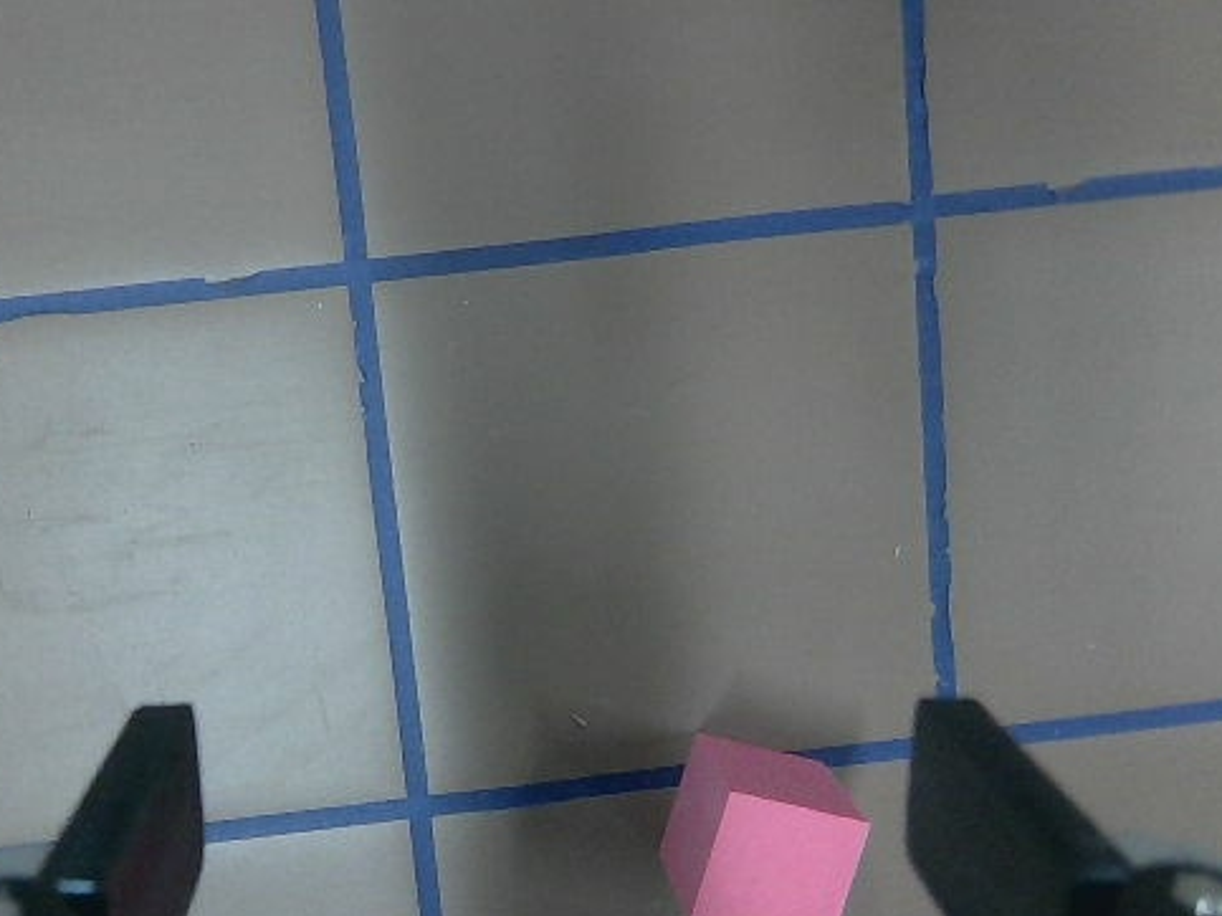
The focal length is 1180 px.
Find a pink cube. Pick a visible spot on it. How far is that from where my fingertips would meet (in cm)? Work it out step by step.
Where the fingertips would meet: at (553, 726), depth ≈ 15.9 cm
Pink cube: at (765, 836), depth ≈ 47.3 cm
Ahead = object depth - fingertip depth = 47.3 - 15.9 = 31.4 cm
Right of the fingertips ≈ 10.7 cm
Down from the fingertips ≈ 12.0 cm
Straight-line distance = sqrt(ahead^2 + right^2 + down^2) = sqrt(31.4^2 + 10.7^2 + 12.0^2) = 35.3 cm
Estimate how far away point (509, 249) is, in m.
0.496
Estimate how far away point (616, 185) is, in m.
0.494
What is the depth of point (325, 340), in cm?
49.8
